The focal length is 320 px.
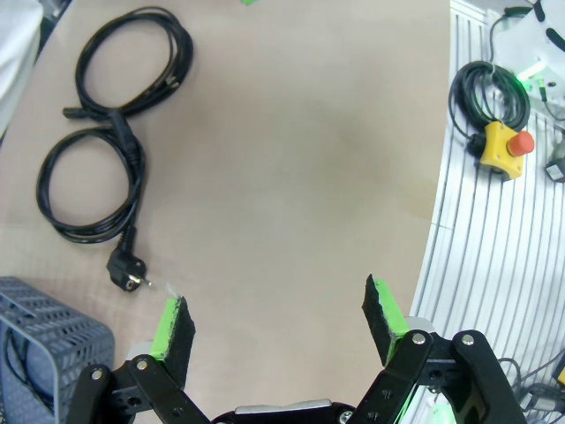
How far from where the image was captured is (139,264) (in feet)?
1.003

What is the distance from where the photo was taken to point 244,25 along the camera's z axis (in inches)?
13.90

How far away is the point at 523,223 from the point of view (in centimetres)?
47.6

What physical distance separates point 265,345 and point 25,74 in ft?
1.678

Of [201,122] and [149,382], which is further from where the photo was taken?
[201,122]

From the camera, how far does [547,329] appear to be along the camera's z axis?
0.453 meters

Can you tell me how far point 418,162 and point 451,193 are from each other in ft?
0.635

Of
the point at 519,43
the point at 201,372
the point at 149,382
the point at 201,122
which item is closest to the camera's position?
the point at 149,382

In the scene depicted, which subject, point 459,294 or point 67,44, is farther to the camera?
point 459,294

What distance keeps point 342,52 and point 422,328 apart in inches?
13.57

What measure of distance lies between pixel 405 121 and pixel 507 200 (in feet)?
1.014

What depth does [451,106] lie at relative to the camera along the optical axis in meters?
0.490

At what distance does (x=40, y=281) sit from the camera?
0.320 m

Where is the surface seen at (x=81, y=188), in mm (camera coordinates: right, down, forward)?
(-242, -33, 332)

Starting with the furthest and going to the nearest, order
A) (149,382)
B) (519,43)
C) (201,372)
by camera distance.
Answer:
1. (519,43)
2. (201,372)
3. (149,382)

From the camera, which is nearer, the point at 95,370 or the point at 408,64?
the point at 95,370

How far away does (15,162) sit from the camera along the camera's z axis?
336mm

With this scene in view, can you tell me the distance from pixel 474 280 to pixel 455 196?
146 millimetres

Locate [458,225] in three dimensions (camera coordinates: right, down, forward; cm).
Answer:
(29.0, 1.5, 47.6)

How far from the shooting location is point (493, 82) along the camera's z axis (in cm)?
48.5

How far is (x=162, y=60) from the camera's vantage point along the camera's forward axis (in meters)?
0.348

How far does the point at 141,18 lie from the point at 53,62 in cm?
15.6

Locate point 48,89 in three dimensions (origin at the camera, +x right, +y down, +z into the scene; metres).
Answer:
(-0.336, -0.182, 0.346)
